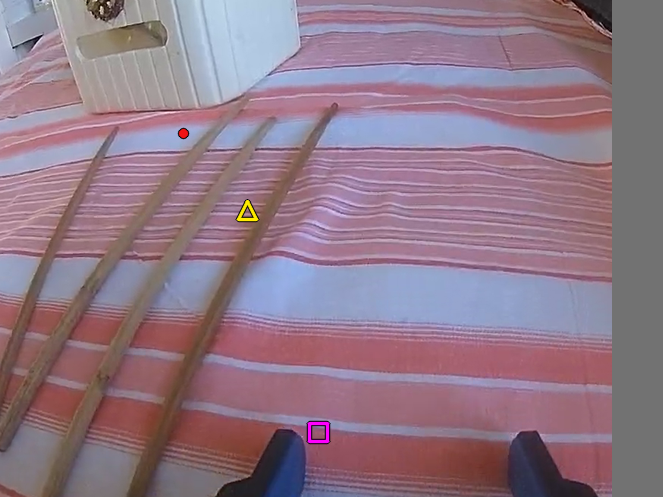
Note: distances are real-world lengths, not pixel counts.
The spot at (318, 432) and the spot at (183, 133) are 205 mm apart.
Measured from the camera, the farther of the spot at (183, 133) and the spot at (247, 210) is the spot at (183, 133).
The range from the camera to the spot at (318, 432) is 124 mm.
